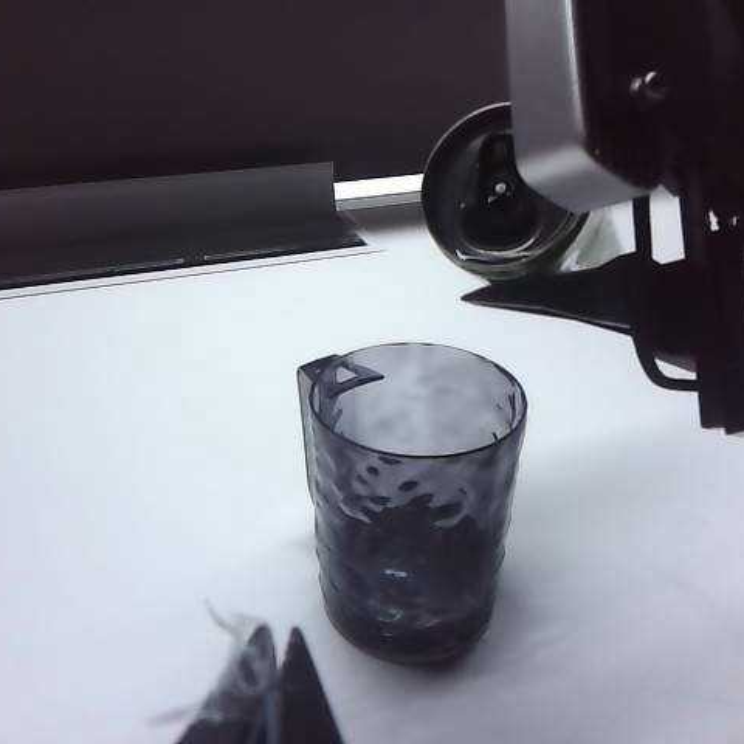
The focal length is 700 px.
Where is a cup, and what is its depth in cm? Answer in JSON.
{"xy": [411, 425], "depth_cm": 29.7}
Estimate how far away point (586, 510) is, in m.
0.337
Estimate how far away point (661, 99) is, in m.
0.154
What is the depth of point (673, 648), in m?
0.270
